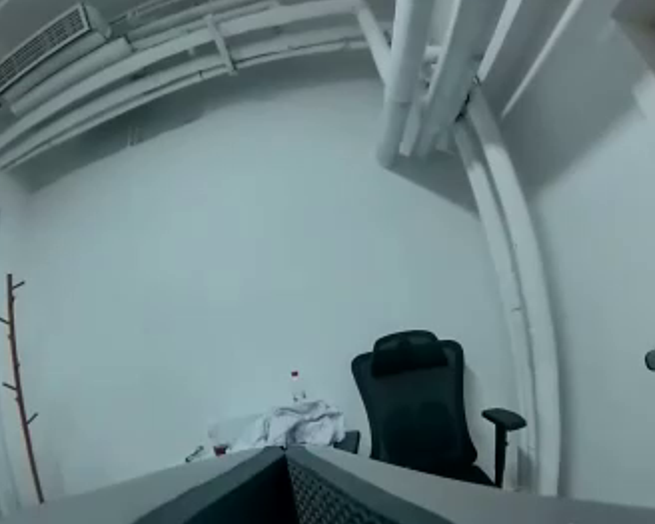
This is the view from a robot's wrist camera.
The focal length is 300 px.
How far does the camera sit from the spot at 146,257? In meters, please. 1.57 meters
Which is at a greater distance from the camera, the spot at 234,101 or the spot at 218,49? the spot at 234,101
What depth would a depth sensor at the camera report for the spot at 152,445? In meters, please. 1.32 meters
